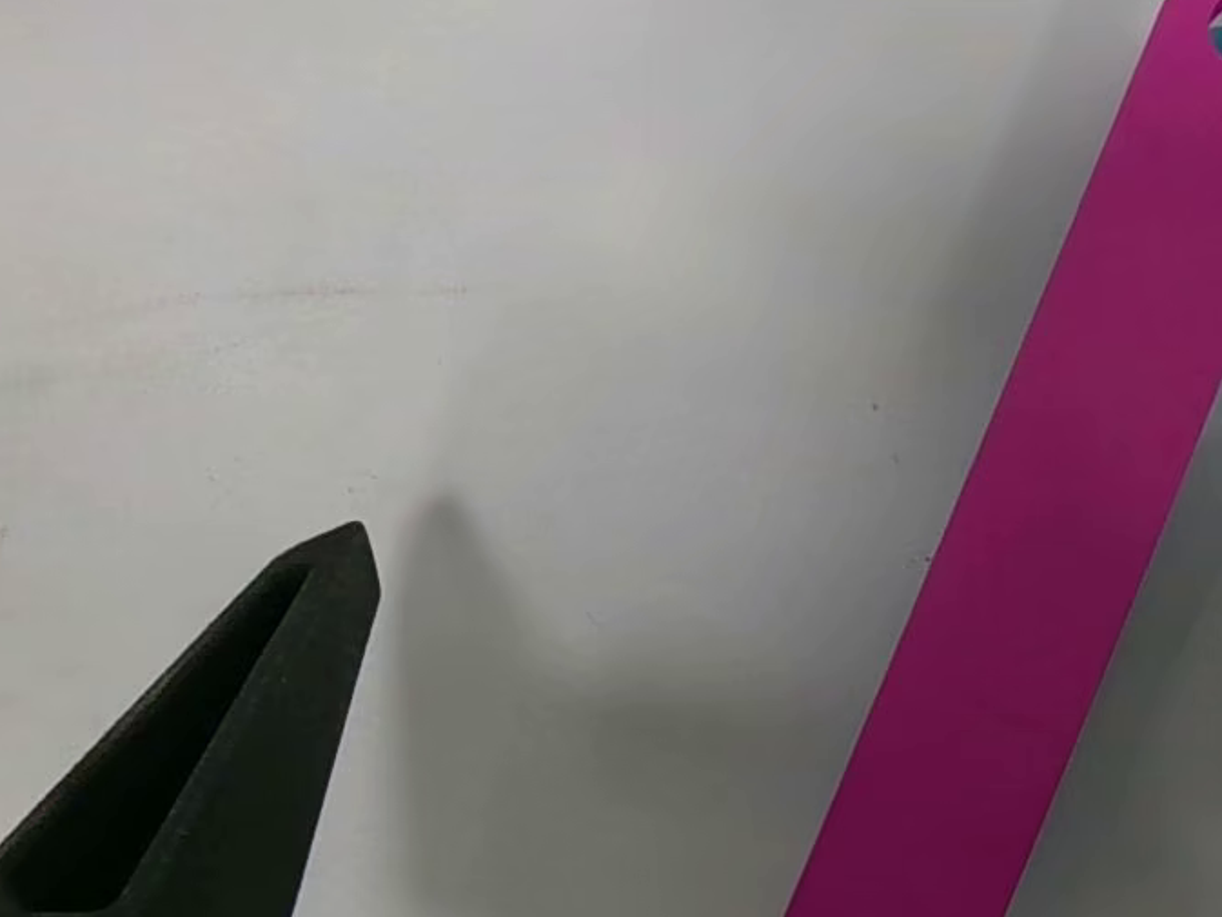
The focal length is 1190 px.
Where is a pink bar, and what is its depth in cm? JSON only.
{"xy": [997, 667], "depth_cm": 11.7}
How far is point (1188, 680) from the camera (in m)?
0.13
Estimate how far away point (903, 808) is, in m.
0.12
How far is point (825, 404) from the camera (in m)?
0.14
